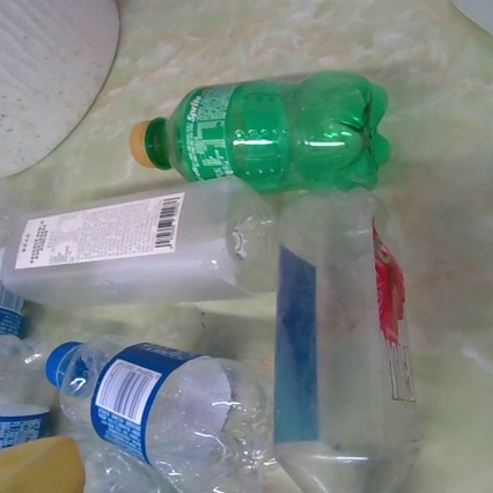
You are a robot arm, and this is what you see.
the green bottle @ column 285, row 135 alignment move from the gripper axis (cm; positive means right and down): -0.8, -4.3
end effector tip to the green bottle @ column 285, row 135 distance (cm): 16.4
